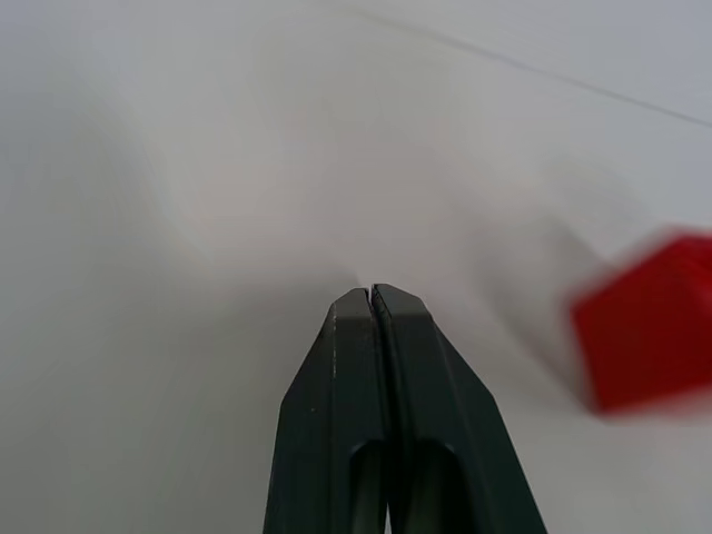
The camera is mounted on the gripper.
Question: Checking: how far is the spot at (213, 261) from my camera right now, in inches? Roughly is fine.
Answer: 5 inches.

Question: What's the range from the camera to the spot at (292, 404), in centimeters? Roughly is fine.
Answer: 6 centimeters.

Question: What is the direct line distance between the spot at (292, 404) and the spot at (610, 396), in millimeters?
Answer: 98 millimeters.

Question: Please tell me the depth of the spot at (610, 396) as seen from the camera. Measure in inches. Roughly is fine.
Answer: 5 inches.

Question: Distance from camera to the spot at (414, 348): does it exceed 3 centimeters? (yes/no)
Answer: Yes.

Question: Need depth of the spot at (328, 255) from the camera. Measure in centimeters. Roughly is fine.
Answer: 12 centimeters.

